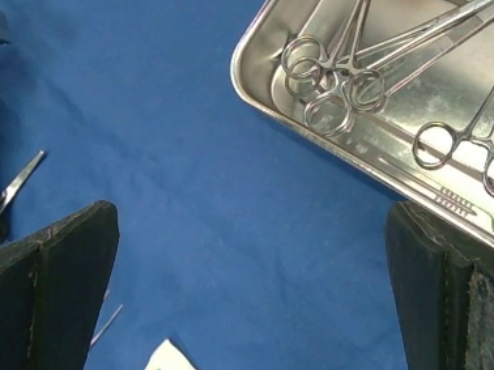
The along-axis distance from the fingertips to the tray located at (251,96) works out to 14.1 centimeters.
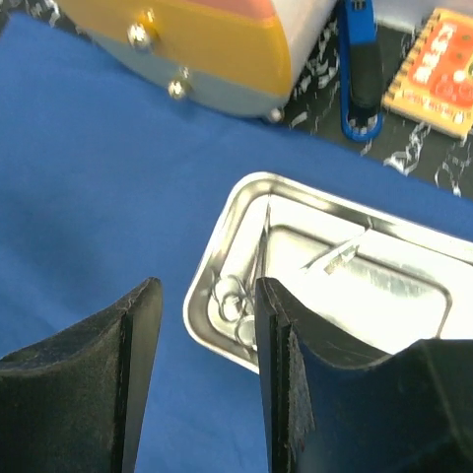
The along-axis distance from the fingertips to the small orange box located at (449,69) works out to 25.8 centimeters.
